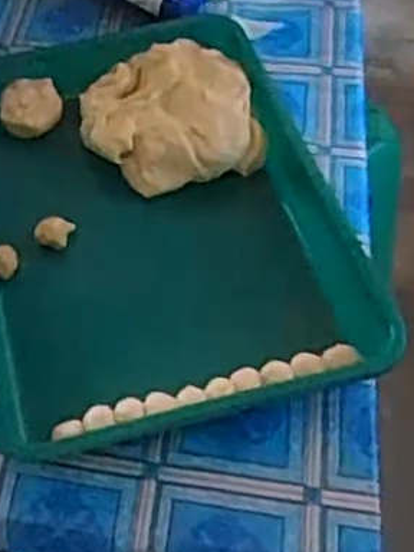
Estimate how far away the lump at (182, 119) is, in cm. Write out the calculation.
Edges: (80, 129), (263, 130)
Physical size ≈ 15.0 cm
Apparent size = √((263 - 80)² + (130 - 129)²) = 183 px
Focal length ≈ 900 px
Distance = focal length × physical size / apparent size = 900 × 15.0 / 183 = 73.8 cm
